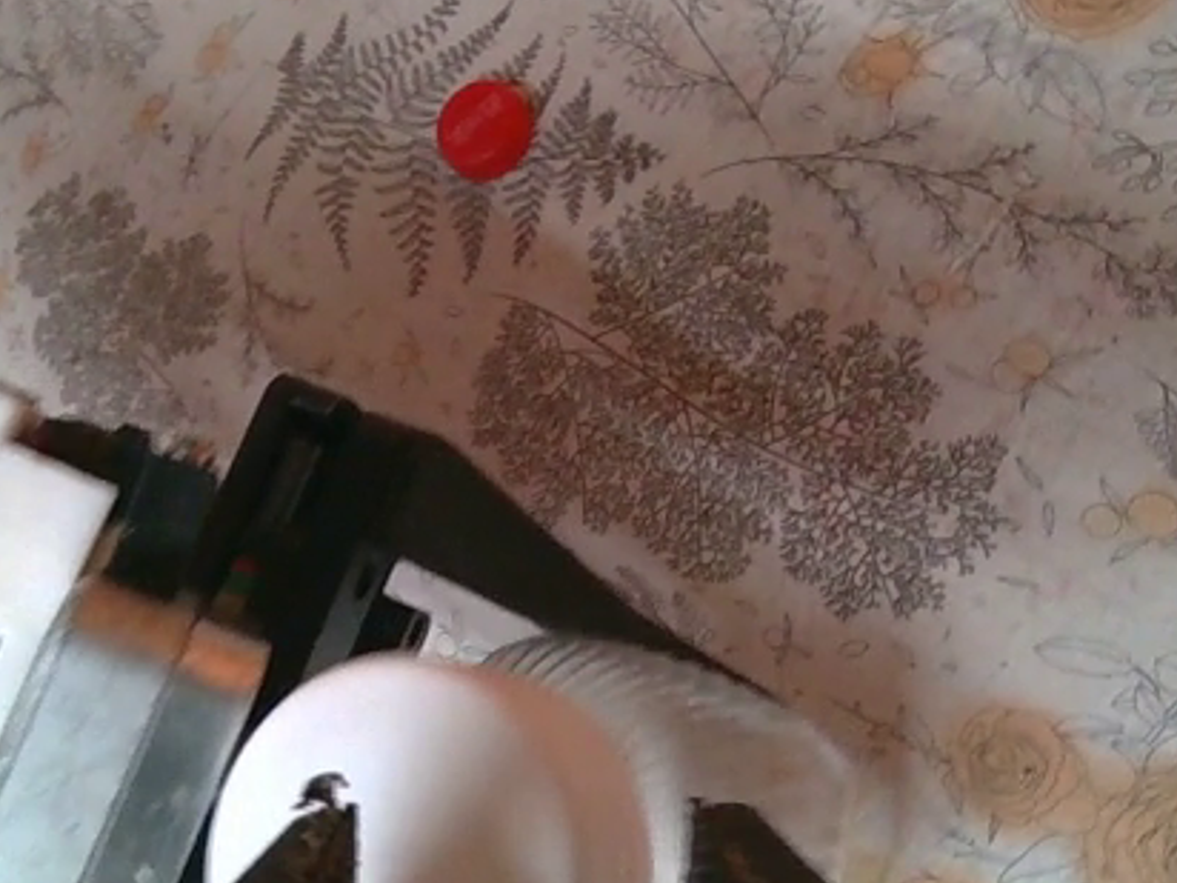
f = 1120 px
Input: will need to grip the small round red plastic cap at (484,124), how wide is it
Output: ~3.0 cm.
Input: I want to know how far the small round white plastic cap at (504,824) is from the small round red plastic cap at (484,124).
Output: ~28.1 cm.
Input: What's the range from the camera to the small round red plastic cap at (484,124)?
Output: ~34.4 cm.
